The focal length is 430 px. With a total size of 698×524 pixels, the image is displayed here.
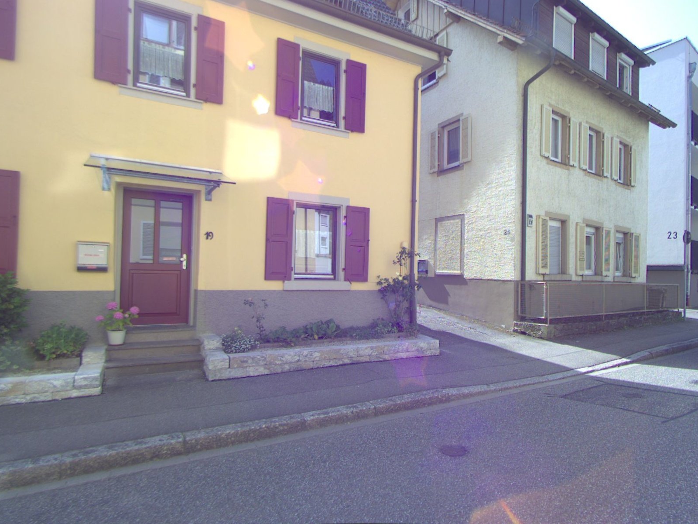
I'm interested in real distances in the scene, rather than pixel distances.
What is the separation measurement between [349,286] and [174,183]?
3.45 m

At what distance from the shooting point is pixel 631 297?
12.1m

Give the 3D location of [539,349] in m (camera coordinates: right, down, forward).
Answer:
(3.82, 1.68, 8.40)

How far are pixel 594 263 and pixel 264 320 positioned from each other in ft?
34.7

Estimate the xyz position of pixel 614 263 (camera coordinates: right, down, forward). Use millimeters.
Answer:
(9053, 40, 14241)

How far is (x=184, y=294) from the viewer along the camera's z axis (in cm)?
735

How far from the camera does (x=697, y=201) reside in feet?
64.0

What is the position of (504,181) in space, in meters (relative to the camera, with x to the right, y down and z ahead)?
(3.89, -1.92, 10.54)

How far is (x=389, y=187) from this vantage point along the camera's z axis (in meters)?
8.66

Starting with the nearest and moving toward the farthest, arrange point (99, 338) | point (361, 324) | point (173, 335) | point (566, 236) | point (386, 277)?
point (99, 338) → point (173, 335) → point (361, 324) → point (386, 277) → point (566, 236)

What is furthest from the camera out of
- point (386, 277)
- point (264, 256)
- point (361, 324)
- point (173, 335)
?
point (386, 277)

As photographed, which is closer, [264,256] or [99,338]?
[99,338]

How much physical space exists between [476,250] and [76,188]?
889cm

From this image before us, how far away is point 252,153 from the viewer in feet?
24.3

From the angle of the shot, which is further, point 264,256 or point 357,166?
point 357,166

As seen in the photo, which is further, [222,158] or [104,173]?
[222,158]

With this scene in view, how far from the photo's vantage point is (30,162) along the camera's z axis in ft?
19.7

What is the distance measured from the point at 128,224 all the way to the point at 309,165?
122 inches

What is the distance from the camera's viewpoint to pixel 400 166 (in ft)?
28.8

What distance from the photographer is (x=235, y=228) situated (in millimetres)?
7258

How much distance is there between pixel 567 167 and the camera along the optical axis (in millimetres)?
11909

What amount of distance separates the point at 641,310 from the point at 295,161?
11371 mm

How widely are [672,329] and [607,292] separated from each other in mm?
1719
